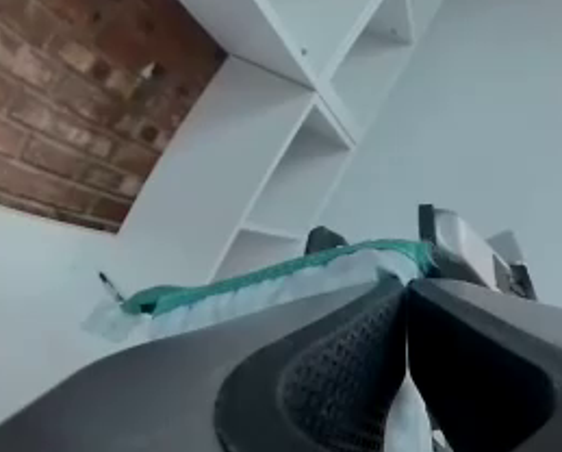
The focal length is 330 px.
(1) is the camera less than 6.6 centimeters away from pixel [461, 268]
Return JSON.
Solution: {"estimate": false}
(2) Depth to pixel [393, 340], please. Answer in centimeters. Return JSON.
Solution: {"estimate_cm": 10.4}
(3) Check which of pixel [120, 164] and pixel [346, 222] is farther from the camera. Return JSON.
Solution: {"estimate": "pixel [346, 222]"}
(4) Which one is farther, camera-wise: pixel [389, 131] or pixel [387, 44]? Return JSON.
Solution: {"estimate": "pixel [389, 131]"}
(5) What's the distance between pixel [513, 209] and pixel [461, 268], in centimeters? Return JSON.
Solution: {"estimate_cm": 83.7}
